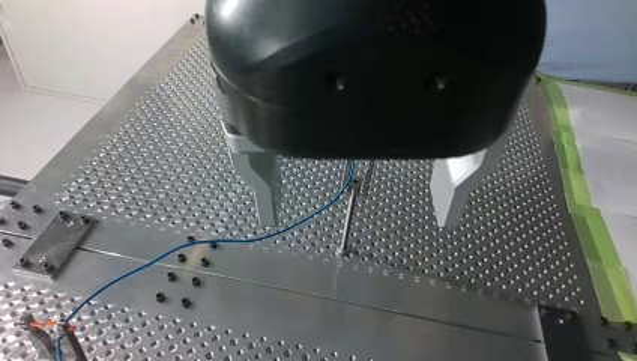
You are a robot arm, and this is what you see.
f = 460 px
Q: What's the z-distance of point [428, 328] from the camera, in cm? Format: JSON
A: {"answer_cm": 53.5}
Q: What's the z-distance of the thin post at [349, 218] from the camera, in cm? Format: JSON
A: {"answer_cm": 56.5}
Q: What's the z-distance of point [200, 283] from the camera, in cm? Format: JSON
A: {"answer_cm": 55.1}
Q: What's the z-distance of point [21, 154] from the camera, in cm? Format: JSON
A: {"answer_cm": 168.6}
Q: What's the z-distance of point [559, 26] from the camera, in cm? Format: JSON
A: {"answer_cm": 113.7}
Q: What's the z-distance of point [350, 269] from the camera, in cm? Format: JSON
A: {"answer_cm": 58.6}
